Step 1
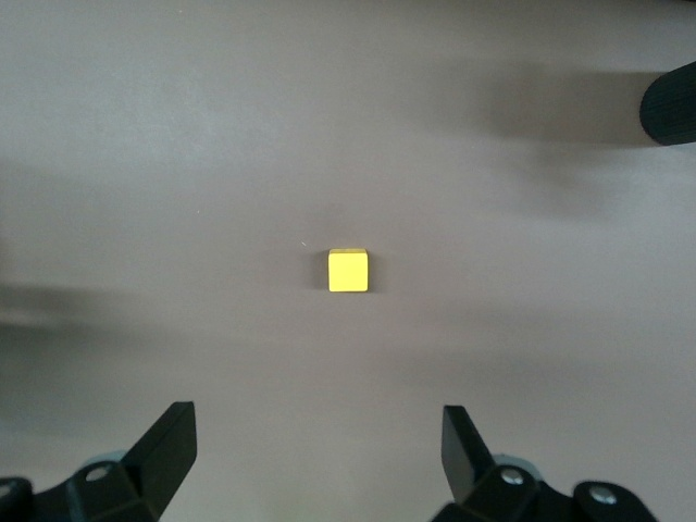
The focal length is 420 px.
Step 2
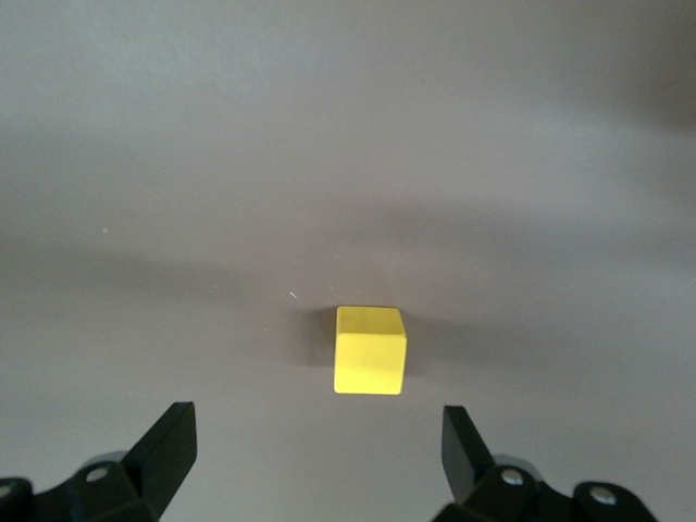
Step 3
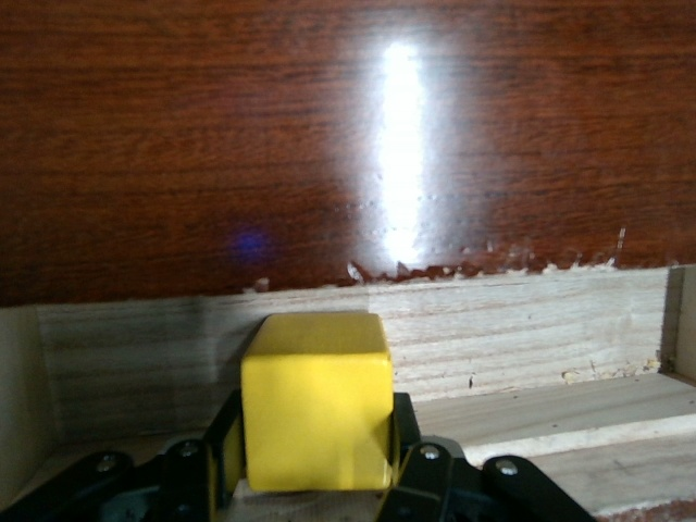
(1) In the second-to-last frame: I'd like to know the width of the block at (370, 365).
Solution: I'd estimate 51 millimetres.
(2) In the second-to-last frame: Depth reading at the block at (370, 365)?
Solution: It's 300 millimetres away.
